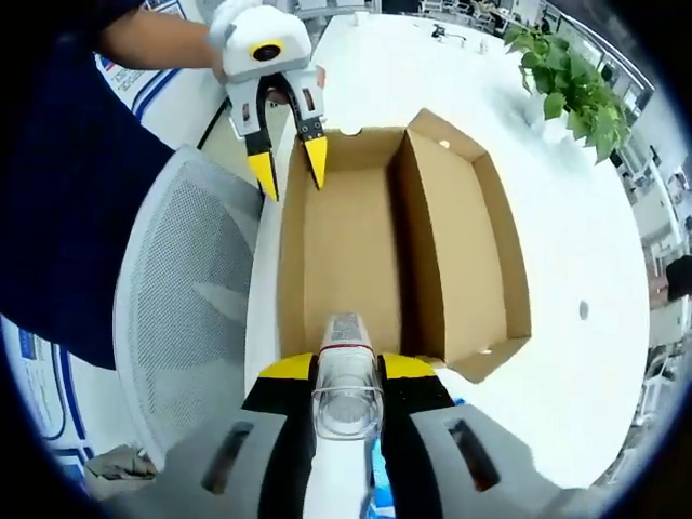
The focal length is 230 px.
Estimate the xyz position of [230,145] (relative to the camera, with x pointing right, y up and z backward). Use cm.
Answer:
(-90.3, 85.8, -145.8)

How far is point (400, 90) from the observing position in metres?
0.434

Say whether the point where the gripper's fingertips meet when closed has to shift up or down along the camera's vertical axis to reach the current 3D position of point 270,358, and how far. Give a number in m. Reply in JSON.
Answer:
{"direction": "down", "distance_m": 0.086}

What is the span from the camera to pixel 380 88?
0.441 m

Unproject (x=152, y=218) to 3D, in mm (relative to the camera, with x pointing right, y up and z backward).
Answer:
(-244, 46, -206)

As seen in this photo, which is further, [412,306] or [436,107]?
[436,107]

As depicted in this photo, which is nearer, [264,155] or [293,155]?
[264,155]

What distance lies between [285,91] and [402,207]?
0.224 meters

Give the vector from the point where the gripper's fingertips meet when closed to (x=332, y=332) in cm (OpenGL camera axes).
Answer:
(-2.0, 0.9, -0.5)

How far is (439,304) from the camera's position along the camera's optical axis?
205 millimetres

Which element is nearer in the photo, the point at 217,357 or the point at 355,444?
the point at 355,444

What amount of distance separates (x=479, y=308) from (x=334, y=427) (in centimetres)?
22.6

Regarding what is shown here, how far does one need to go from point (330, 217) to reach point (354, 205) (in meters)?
0.040

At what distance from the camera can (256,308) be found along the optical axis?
0.988 feet

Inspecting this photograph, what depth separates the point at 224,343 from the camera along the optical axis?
0.289 m

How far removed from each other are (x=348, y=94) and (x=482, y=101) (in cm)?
35.7

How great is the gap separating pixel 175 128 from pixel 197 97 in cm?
35.7

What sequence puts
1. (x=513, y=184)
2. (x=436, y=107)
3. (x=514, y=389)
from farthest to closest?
(x=436, y=107)
(x=513, y=184)
(x=514, y=389)

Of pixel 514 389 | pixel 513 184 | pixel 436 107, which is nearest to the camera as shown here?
pixel 514 389

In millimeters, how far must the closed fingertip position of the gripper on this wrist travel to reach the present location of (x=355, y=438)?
64

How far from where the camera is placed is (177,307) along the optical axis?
235 millimetres

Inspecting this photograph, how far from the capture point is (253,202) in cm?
35.7

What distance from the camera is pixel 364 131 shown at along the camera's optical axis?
0.273 meters

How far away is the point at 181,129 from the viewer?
1.176 metres

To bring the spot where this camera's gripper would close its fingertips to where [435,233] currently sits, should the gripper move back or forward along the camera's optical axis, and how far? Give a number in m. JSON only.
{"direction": "forward", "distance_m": 0.094}

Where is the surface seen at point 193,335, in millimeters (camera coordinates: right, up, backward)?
(-211, -110, -246)

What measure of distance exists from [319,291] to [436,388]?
9.41 inches
